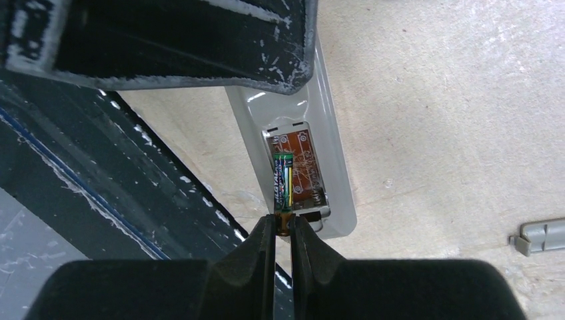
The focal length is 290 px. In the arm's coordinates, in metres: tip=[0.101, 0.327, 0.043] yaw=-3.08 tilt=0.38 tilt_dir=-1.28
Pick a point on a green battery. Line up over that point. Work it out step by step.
Green battery: at (281, 158)
Spot straight below the gripper: (289, 185)
Error right in the image ≈ -0.001 m
Error up in the image ≈ 0.030 m
Image right, in the arm's axes = (cos(yaw), sin(yaw)) = (cos(-3.08), sin(-3.08)) = (-0.998, -0.062)
Image up, in the arm's axes = (-sin(yaw), cos(yaw)) = (0.062, -0.998)
Move = error right × image right + error up × image up = -0.001 × (-0.998, -0.062) + 0.030 × (0.062, -0.998) = (0.003, -0.030) m
Target = tip + move = (0.101, 0.327) + (0.003, -0.030) = (0.104, 0.297) m
Length of the move = √(0.003² + (-0.030)²) = 0.030 m
Lined up before moving (within 0.02 m)? 0.030 ≥ 0.02, so no
